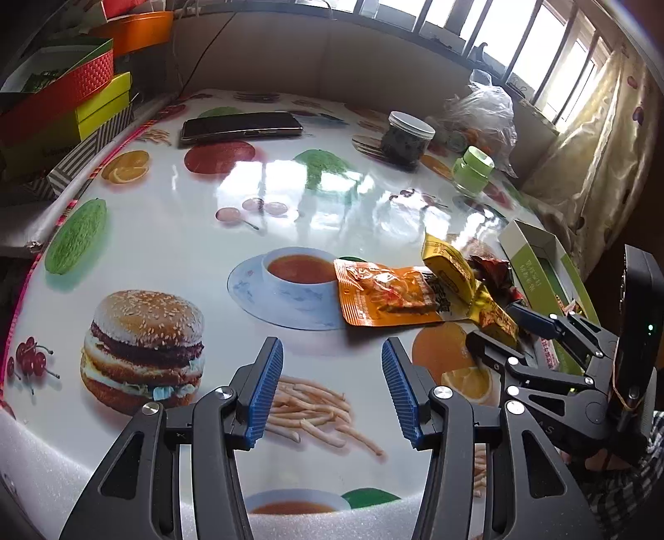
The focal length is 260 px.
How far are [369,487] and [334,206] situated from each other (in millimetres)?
224

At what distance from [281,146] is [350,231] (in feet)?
0.505

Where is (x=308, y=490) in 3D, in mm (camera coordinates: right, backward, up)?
(-11, -102, -114)

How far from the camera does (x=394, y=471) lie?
0.382 feet

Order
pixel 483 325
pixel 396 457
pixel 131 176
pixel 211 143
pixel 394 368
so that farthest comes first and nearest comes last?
pixel 211 143 → pixel 131 176 → pixel 483 325 → pixel 396 457 → pixel 394 368

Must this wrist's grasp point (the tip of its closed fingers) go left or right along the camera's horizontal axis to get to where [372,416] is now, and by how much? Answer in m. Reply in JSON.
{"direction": "right", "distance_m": 0.026}

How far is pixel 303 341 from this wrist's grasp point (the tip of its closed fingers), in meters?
0.027

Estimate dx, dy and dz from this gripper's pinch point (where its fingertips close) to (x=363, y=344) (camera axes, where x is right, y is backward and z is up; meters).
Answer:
(0.022, -0.029, -0.007)

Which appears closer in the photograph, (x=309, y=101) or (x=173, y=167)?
(x=173, y=167)

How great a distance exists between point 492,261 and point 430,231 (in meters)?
0.073

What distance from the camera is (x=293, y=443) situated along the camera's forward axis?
0.117 metres

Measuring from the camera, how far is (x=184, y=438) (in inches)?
2.41

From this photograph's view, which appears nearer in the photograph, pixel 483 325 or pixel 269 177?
pixel 483 325

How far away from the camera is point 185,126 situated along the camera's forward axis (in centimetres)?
25.6

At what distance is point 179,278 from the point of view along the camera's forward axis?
0.501 feet

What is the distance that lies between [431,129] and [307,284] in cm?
30.5

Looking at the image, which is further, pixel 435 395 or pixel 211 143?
pixel 211 143

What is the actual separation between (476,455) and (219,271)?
226mm

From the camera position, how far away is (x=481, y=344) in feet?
0.533

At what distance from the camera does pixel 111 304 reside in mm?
126

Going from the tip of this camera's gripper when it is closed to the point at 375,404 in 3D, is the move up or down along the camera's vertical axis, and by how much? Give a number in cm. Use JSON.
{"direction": "down", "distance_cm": 4.1}

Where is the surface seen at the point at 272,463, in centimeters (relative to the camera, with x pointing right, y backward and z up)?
(-3.1, -10.8, -9.8)

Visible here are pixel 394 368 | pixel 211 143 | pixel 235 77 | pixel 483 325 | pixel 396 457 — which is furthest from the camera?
pixel 235 77

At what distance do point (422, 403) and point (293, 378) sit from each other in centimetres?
8.6

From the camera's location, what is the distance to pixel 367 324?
161 mm

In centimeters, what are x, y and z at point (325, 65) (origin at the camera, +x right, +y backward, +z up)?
(-0.9, -40.4, 45.7)

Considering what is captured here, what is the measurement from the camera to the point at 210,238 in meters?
0.177
